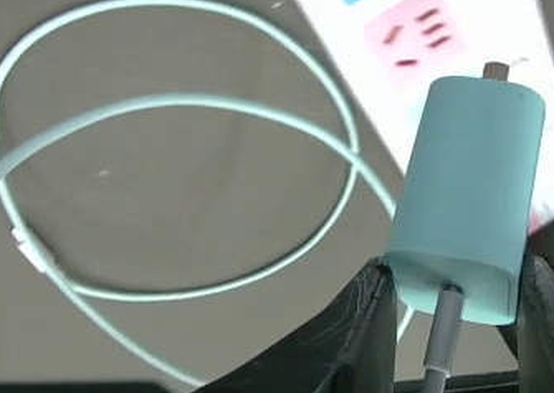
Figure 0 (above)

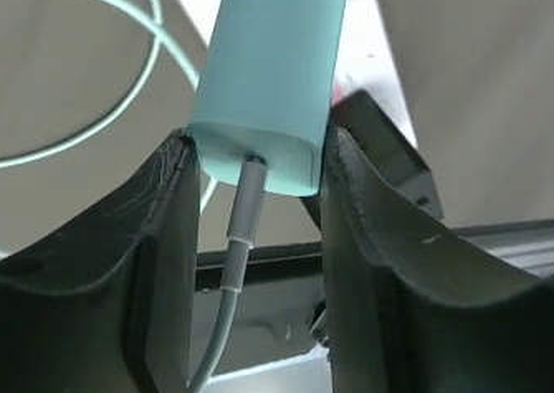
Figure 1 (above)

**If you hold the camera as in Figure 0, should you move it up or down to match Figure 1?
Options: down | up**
down

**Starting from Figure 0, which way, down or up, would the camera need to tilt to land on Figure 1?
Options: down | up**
down

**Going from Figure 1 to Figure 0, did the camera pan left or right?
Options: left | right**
left

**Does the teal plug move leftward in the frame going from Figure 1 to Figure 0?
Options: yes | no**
no

